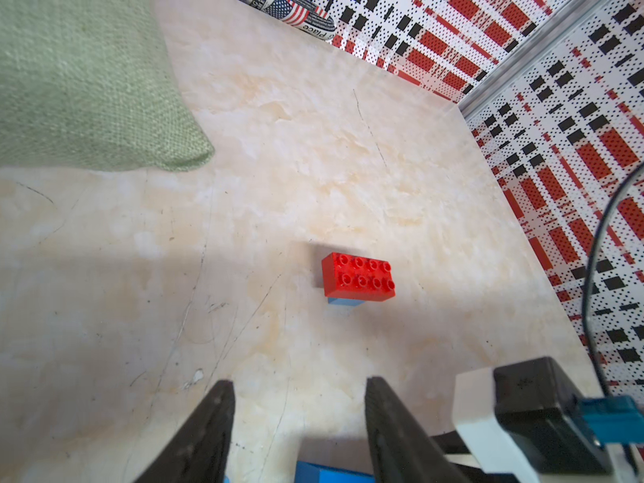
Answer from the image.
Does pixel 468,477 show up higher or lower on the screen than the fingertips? Lower.
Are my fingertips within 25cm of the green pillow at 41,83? Yes.
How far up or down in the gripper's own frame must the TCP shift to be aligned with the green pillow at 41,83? Up 9.1cm.
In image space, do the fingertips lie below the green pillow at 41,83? Yes.
